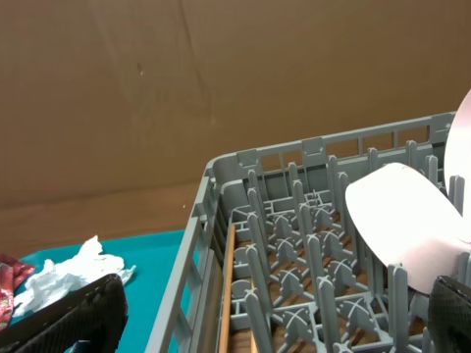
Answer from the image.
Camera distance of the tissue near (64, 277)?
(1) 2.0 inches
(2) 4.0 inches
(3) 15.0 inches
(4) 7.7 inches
3
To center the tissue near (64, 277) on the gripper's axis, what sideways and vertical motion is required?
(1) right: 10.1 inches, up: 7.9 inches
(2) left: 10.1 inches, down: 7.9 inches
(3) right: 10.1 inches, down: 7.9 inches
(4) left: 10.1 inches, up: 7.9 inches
2
